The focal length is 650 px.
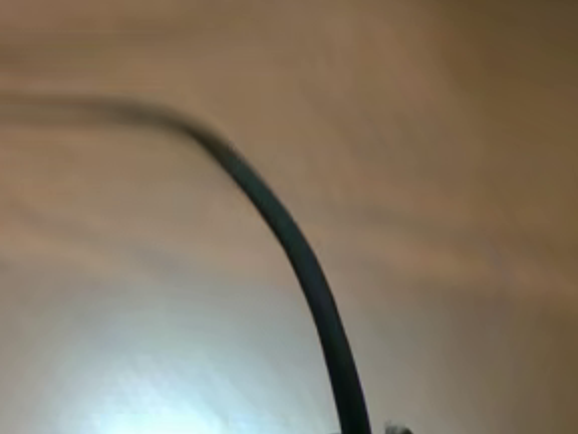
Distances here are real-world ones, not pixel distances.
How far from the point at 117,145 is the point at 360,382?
0.463 feet

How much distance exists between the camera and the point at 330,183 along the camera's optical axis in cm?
27.1

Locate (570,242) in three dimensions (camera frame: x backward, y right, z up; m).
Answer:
(-0.266, 0.120, -0.011)

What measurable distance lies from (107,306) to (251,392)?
71 millimetres

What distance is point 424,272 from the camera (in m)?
0.27

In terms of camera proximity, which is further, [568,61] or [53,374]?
[53,374]

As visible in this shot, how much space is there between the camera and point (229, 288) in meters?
0.28

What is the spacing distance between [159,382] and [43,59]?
0.460 feet

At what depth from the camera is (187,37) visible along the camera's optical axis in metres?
0.27

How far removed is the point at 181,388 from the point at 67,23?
156 mm

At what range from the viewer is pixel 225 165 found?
0.895 ft

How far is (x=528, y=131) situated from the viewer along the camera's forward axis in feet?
0.87

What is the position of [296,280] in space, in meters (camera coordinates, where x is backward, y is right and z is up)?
(-0.274, 0.003, -0.027)

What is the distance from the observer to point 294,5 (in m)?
0.27

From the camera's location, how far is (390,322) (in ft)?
0.90

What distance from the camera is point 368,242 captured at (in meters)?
0.27

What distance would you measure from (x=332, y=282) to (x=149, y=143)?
9.4cm

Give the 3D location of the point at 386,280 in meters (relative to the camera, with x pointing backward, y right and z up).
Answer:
(-0.272, 0.041, -0.027)

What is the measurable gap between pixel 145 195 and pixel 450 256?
0.13 m
